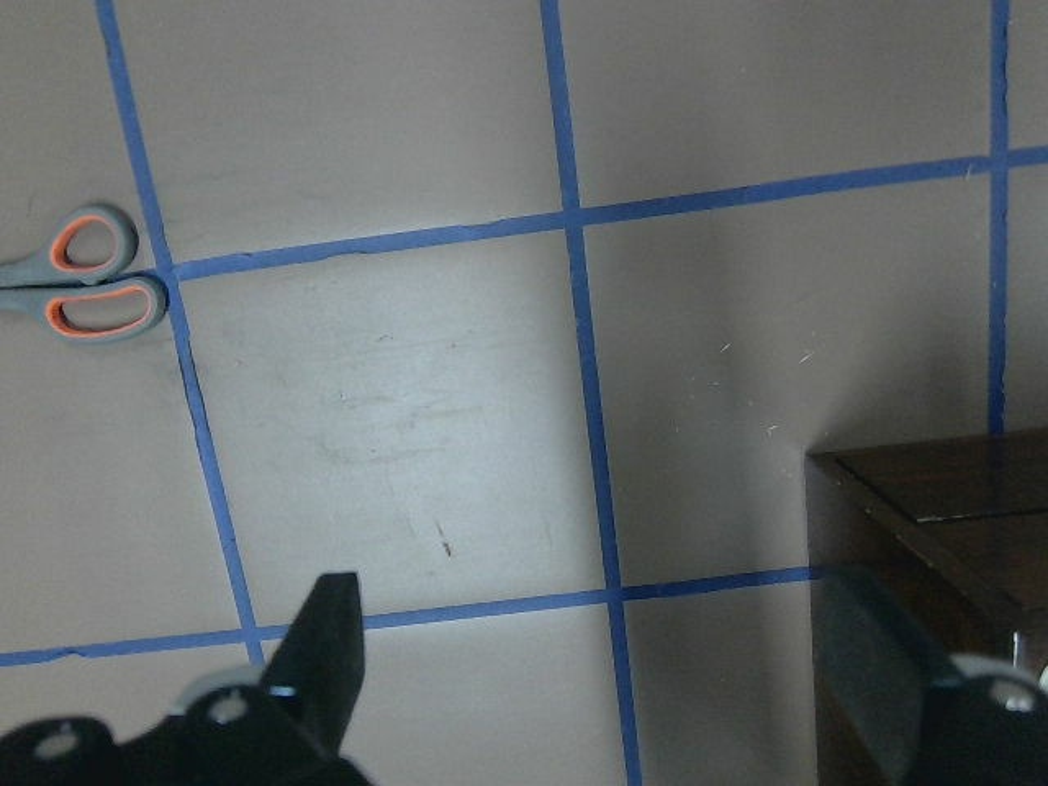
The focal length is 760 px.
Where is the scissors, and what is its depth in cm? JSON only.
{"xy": [30, 282], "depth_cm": 43.7}
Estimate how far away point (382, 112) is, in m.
0.422
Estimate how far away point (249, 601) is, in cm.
47.3
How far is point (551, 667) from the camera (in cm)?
47.7
